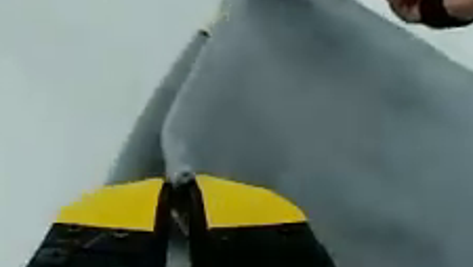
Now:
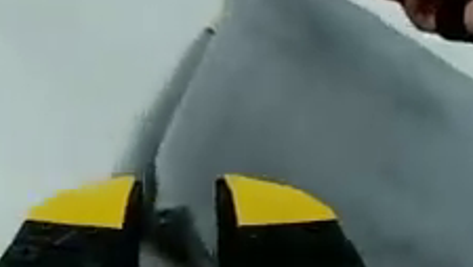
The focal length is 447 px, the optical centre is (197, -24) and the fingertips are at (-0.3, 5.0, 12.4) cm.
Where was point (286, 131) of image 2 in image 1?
[279, 130]
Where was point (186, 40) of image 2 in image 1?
[180, 43]
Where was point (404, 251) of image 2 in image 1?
[394, 241]
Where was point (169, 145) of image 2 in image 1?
[166, 145]
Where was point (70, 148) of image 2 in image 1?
[73, 150]
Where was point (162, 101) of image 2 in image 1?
[157, 102]
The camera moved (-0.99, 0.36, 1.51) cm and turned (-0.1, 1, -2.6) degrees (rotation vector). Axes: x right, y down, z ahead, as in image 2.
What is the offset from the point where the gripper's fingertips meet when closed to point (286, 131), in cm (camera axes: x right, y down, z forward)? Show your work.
Match in image 1: (279, 130)
Lens distortion: too large to triangulate
Estimated depth ~ 20.8 cm
Right of the camera ~ 4.4 cm
Down from the camera ~ 7.7 cm
From the fingertips = (right, down, depth) - fingertips = (4.4, 7.7, 20.8) - (-0.3, 5.0, 12.4) = (4.7, 2.7, 8.4) cm
If I closed now, would that point be between the fingertips? no
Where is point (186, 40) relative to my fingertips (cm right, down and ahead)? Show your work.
Match in image 1: (180, 43)
Lens distortion: small
Without the rotation = (180, 43) rotated by (0.1, -1, 2.6) degrees = (169, 41)
Disparity in x = 169 - 186 = -17 px
Pixels from centre = 169 - 197 = -28 px
Depth = (focal length * move right - pixels from centre * move ahead) / disparity = (447 * (-0.99) - (-28) * 1.51) / (-17) = (-442.53 - (-42.28)) / (-17) = -400.25 / (-17) = 23.5 cm
Right of the camera = (x - centre x) * depth / focal length = (186 - 197) * 23.5 / 447 = -0.6 cm
Down from the camera = (y - centre y) * depth / focal length = (40 - (-24)) * 23.5 / 447 = 3.4 cm
From the fingertips = (right, down, depth) - fingertips = (-0.6, 3.4, 23.5) - (-0.3, 5.0, 12.4) = (-0.3, -1.6, 11.1) cm
If I closed now, would that point be between the fingertips? no
